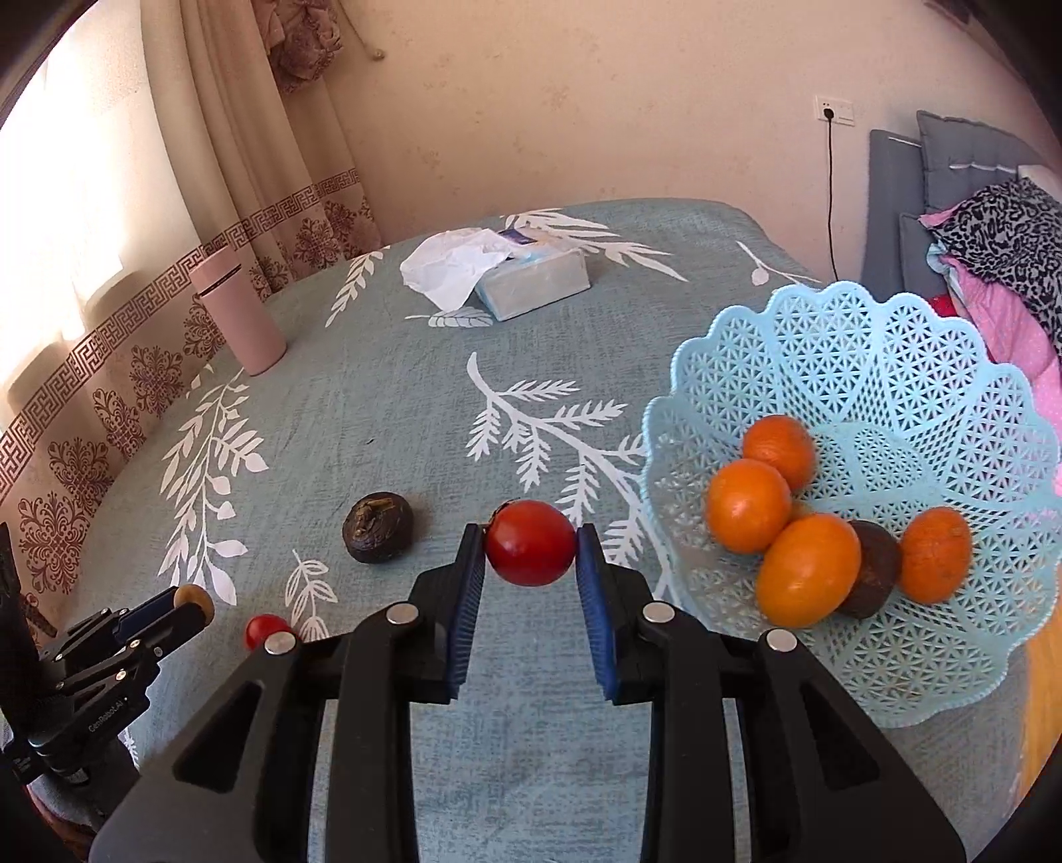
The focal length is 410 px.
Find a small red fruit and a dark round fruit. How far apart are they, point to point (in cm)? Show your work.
Small red fruit: pixel (529, 538), depth ~ 11.5 cm
Dark round fruit: pixel (378, 528), depth ~ 19.5 cm
Gap across the image ~ 7.8 cm
Depth gap = 19.5 - 11.5 = 8.0 cm
Distance = sqrt(gap across the image**2 + depth gap**2) = sqrt(7.8**2 + 8.0**2) = 11.2 cm
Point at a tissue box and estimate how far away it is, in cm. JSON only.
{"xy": [551, 274], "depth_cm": 33.1}
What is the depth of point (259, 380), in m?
0.396
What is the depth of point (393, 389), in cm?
31.2
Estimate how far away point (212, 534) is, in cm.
24.6
